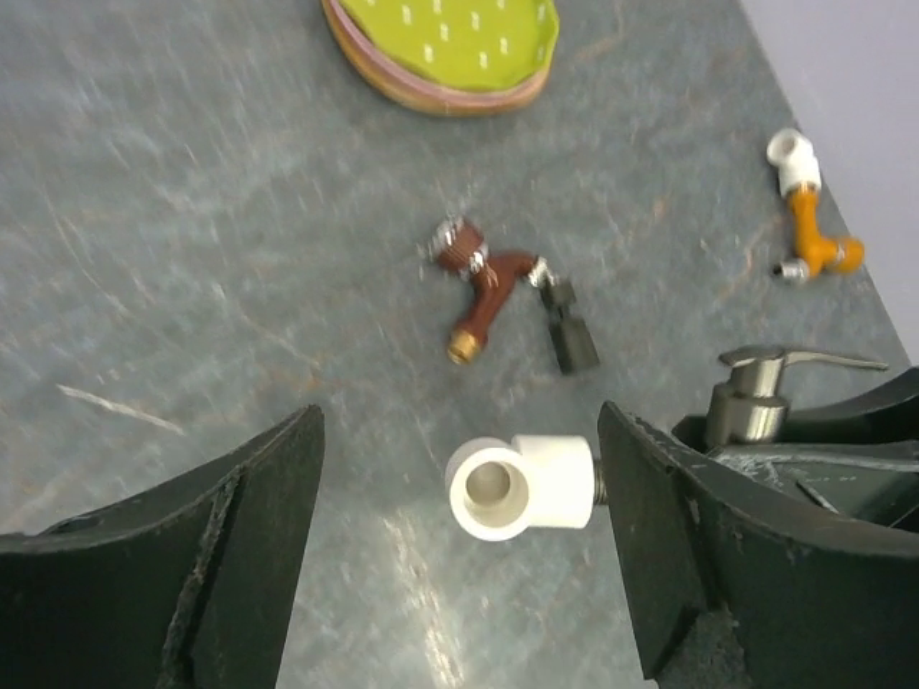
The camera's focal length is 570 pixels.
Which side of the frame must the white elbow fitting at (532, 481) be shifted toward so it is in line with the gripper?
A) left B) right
A
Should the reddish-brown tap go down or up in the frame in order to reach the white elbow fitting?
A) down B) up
A
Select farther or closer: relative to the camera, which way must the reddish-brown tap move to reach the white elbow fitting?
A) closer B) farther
A
